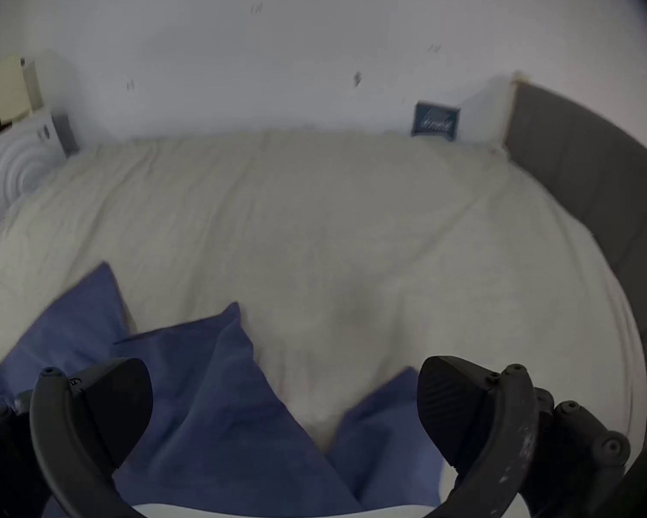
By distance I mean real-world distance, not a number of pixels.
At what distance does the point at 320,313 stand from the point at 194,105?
0.984 m

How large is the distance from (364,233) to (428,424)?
0.304m

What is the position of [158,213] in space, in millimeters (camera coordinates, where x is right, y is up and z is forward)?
(-309, 82, 384)

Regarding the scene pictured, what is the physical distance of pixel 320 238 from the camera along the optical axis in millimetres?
351

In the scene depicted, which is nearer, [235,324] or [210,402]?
[210,402]

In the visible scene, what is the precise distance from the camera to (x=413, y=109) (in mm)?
759

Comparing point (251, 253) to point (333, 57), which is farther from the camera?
point (333, 57)

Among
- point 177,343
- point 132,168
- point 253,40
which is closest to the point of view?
point 177,343

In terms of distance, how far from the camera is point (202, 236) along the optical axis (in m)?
0.347

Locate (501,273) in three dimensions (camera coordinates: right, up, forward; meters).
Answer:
(0.266, -0.027, 0.308)

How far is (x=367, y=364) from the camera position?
23.4 cm

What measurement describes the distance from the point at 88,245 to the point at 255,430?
438 millimetres

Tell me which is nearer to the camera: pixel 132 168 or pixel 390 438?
pixel 390 438

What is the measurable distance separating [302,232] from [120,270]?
29.1 centimetres

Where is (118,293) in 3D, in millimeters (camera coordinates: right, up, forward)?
(-278, -55, 255)

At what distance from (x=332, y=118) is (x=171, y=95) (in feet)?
2.245

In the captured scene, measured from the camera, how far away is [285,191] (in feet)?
1.439

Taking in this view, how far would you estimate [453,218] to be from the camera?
391 millimetres

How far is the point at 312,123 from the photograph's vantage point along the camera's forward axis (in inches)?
32.60

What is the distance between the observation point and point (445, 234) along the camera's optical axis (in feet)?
1.182

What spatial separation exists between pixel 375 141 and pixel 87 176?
957 mm

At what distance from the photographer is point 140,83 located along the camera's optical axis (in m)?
0.663

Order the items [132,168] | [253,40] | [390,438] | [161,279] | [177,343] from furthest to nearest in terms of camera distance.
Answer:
1. [253,40]
2. [132,168]
3. [161,279]
4. [177,343]
5. [390,438]
